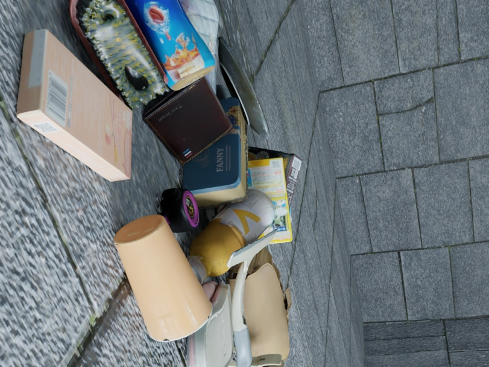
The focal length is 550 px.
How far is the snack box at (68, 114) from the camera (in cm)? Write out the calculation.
Edges: (21, 62), (131, 168)
Actual size ≈ 14.7 cm
Size in the image = √((131 − 21)² + (168 − 62)²) = 153 px
Depth = focal length × actual size ÷ size in the image = 550 × 14.7 ÷ 153 = 52.8 cm
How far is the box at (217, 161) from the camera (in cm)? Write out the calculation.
Edges: (220, 99), (220, 205)
Actual size ≈ 15.7 cm
Size in the image = 205 − 99 = 106 px
Depth = focal length × actual size ÷ size in the image = 550 × 15.7 ÷ 106 = 81.5 cm
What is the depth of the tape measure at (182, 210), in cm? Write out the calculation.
Edges: (179, 188), (179, 232)
Actual size ≈ 5.8 cm
Size in the image = 232 − 188 = 44 px
Depth = focal length × actual size ÷ size in the image = 550 × 5.8 ÷ 44 = 72.5 cm
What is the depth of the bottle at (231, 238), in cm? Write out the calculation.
Edges: (268, 196), (194, 272)
Actual size ≈ 15.4 cm
Size in the image = √((268 − 194)² + (272 − 196)²) = 106 px
Depth = focal length × actual size ÷ size in the image = 550 × 15.4 ÷ 106 = 79.9 cm
